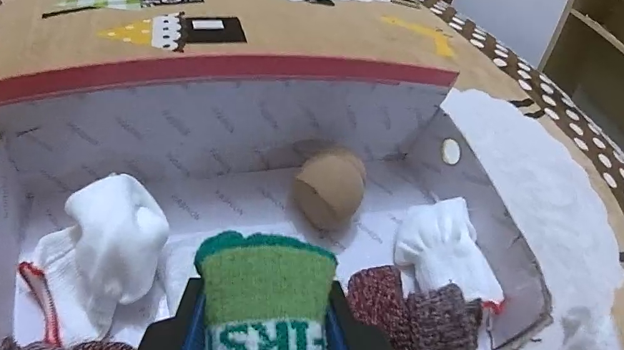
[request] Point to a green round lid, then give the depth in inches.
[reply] I don't see any green round lid in this image.
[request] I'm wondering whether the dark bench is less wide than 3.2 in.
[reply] This photo doesn't show any dark bench.
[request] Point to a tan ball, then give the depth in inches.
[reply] (330,187), 8 in
